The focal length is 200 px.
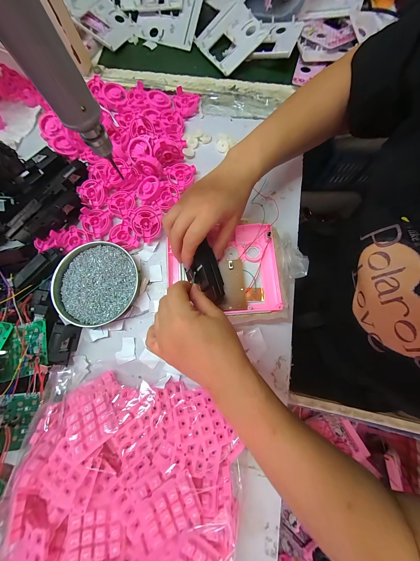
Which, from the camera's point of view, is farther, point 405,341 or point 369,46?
point 369,46

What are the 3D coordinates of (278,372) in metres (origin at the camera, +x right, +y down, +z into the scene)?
(0.103, 0.138, 0.300)

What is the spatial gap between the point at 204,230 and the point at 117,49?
1.795ft

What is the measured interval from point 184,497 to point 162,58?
77.8 centimetres

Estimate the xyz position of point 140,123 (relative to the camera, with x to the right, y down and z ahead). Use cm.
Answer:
(-13.2, -29.8, 37.8)

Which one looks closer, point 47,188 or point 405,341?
point 405,341

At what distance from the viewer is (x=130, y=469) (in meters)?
0.225

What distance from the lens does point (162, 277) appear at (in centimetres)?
34.0

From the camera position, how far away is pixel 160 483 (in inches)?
8.58

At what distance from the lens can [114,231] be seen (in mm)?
345

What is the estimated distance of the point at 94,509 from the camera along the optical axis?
0.217 m

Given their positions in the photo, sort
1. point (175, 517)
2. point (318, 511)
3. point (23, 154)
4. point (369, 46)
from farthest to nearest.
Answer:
1. point (23, 154)
2. point (369, 46)
3. point (175, 517)
4. point (318, 511)

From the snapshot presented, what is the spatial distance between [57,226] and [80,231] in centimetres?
3.4

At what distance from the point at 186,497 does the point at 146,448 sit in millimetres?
67

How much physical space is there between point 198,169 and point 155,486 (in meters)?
0.473

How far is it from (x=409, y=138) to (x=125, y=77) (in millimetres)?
525

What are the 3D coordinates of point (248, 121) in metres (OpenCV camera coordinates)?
(0.078, -0.323, 0.404)

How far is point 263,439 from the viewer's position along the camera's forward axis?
0.584ft

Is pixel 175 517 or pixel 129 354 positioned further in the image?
pixel 129 354

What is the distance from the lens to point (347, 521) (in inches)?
6.12

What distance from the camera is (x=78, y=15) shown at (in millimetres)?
441

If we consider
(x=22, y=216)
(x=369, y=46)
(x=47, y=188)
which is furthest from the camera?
(x=47, y=188)

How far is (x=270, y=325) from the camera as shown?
0.317 metres
